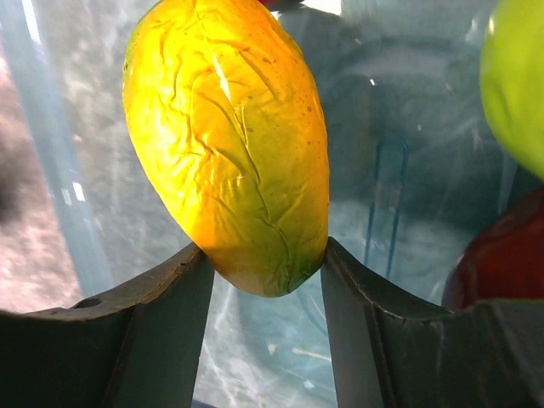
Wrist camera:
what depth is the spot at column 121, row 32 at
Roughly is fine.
The depth is 0.19 meters.
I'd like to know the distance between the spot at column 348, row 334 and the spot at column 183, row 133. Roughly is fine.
I get 0.07 meters.
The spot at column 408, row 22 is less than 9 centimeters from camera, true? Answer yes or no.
no
